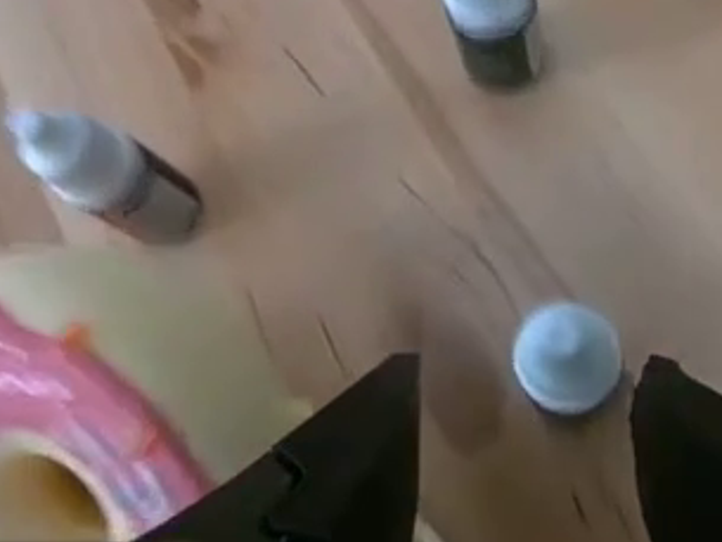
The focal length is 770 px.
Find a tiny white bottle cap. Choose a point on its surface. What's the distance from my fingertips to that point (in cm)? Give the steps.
Where the fingertips would meet: at (540, 398), depth ≈ 11.0 cm
Tiny white bottle cap: at (566, 351), depth ≈ 13.4 cm
Forward = object depth - fingertip depth = 13.4 - 11.0 = 2.4 cm
Right of the fingertips ≈ 0.7 cm
Down from the fingertips ≈ -0.4 cm
Distance = √(forward² + right² + down²) = √(2.4² + 0.7² + (-0.4)²) = 2.5 cm
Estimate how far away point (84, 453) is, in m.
0.113
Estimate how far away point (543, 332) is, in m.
0.136
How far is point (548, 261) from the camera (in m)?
0.165
